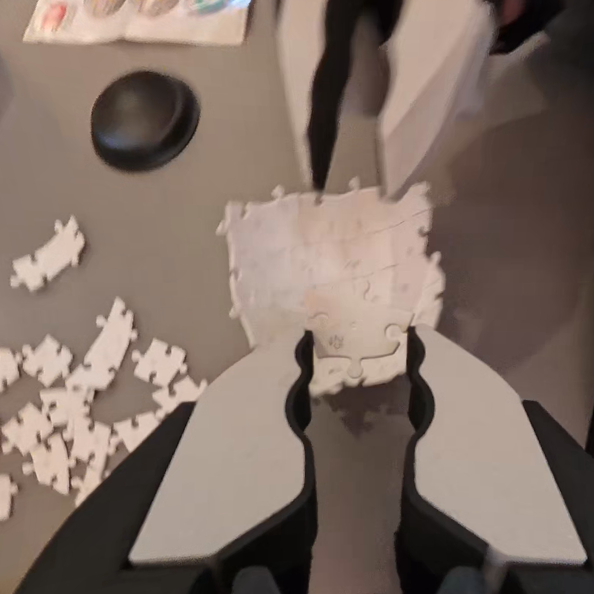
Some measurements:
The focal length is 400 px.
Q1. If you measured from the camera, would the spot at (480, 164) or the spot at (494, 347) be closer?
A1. Going with the spot at (494, 347).

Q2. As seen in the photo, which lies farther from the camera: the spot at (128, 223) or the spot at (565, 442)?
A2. It would be the spot at (128, 223).

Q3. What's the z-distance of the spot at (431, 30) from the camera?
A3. About 124 mm.

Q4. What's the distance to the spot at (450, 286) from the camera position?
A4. Roughly 252 mm.

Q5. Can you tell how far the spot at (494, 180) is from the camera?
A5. Maybe 269 mm.

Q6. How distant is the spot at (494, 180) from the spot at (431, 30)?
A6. The distance is about 174 mm.

